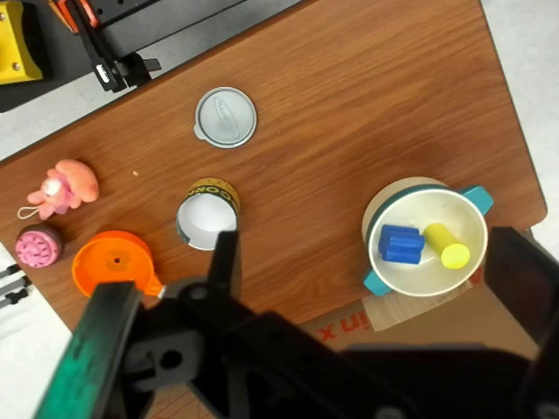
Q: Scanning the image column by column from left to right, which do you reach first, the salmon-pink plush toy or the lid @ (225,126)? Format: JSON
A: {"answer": "the salmon-pink plush toy"}
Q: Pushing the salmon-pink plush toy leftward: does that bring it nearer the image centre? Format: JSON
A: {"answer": "no"}
